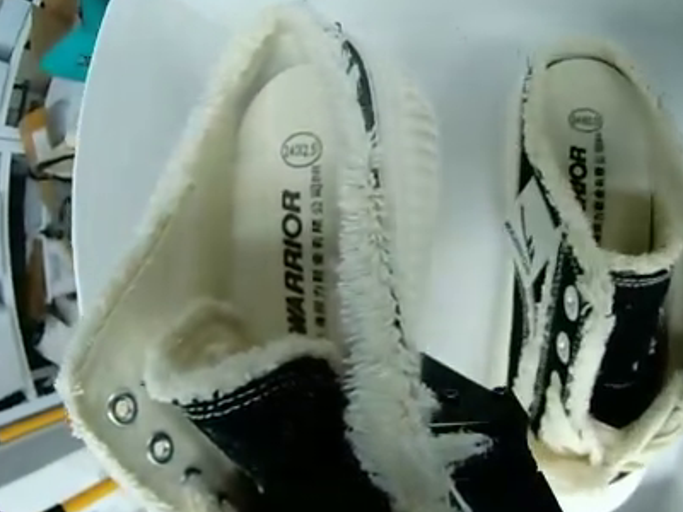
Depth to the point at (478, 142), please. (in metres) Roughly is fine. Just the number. 0.18
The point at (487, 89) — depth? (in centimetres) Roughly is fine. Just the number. 18
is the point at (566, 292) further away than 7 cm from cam Yes
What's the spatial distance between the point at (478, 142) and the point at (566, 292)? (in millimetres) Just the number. 115
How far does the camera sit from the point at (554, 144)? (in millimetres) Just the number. 140
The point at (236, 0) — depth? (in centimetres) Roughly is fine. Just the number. 16
